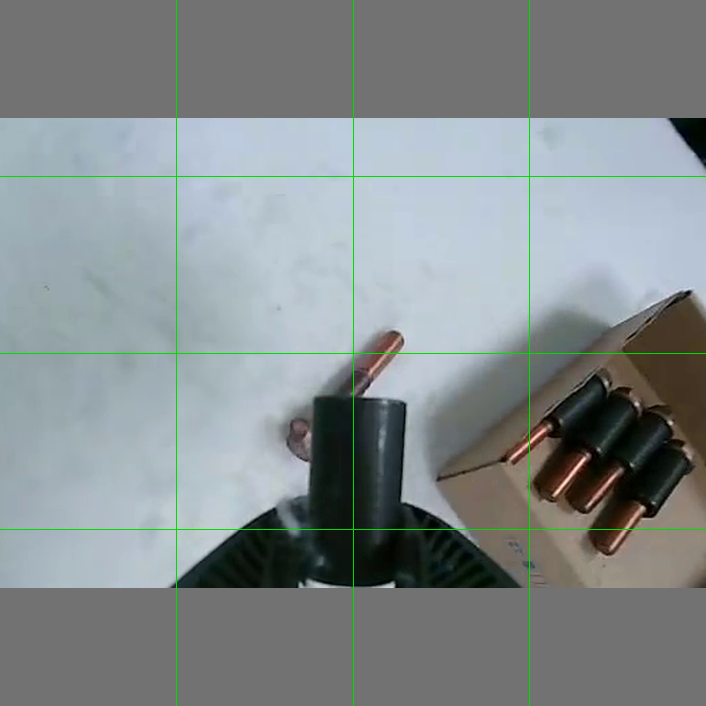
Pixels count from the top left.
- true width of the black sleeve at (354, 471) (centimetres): 1.9
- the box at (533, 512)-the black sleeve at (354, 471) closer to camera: black sleeve
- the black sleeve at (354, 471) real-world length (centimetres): 3.8
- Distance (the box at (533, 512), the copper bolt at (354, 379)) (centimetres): 9.1
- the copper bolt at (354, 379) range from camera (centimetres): 25.4
